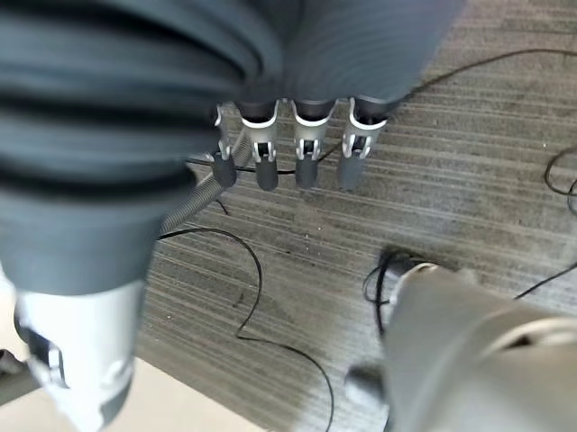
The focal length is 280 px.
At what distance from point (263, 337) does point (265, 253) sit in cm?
20.0

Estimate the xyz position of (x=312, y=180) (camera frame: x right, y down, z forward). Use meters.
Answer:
(0.026, -0.034, 0.194)

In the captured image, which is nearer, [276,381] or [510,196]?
[510,196]

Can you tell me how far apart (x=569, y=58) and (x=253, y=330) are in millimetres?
741

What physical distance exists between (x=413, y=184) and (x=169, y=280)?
1.998 feet

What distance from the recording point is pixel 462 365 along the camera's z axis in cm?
17.7

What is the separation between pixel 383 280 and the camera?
534 mm

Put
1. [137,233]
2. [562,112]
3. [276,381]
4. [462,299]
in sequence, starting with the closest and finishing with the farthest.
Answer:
[137,233], [462,299], [562,112], [276,381]

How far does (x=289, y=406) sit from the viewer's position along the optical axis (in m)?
0.66

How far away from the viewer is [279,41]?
0.06m

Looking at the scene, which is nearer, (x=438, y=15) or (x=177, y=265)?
(x=438, y=15)

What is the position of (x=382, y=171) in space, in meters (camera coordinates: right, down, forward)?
(0.198, -0.107, 0.523)

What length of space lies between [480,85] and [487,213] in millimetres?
206

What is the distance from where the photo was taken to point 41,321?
0.07 metres

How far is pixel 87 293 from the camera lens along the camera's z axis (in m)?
0.07

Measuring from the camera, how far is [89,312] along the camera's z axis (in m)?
0.07

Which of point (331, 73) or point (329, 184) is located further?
point (329, 184)

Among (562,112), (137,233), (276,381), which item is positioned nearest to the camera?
(137,233)

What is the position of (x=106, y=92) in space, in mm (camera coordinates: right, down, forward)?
(-28, -23, 48)

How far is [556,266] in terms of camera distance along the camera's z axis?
44.9 centimetres

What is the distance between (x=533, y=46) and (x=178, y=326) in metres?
0.90

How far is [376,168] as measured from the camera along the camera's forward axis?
1.726ft

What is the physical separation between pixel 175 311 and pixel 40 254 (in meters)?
0.75
